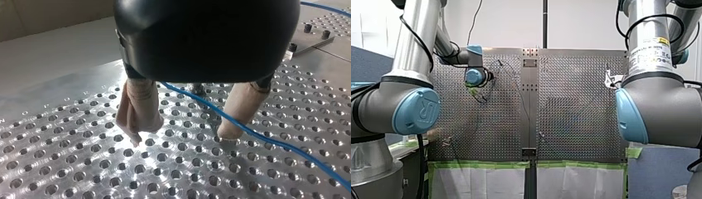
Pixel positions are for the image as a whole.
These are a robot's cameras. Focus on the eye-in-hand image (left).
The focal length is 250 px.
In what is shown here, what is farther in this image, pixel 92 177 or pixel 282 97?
pixel 282 97

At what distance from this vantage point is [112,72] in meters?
0.306

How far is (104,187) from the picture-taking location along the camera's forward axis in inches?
7.13

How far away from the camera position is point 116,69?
31.1 centimetres

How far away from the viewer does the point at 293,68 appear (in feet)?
1.022

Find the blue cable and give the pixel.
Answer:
(269, 140)

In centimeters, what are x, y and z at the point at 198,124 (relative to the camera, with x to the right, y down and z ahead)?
(1.8, 1.5, 23.3)

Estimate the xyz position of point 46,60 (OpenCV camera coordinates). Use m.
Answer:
(-0.938, -0.334, 1.790)

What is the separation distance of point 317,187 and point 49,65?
1872 mm

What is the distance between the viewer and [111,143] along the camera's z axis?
21.5 cm

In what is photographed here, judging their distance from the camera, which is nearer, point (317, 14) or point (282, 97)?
point (282, 97)

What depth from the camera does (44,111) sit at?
0.817 ft

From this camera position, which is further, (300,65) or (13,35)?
(13,35)

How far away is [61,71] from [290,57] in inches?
64.50

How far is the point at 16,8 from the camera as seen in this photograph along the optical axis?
1953 mm

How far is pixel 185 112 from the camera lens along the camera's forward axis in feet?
0.811

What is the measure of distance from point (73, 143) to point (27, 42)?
2.182 m

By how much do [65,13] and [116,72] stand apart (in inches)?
87.57
